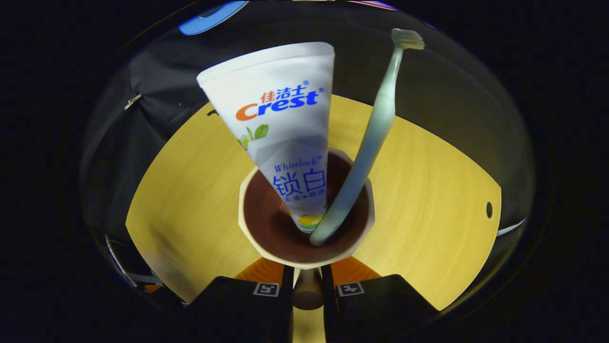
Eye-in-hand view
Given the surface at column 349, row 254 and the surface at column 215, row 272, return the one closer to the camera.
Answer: The surface at column 349, row 254, I think.
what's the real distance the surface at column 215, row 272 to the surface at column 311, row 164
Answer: They're about 287 mm apart.
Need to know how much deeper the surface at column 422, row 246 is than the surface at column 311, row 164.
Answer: 118 mm, approximately.
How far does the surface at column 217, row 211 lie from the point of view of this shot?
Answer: The camera is 242 mm from the surface at column 217, row 211.
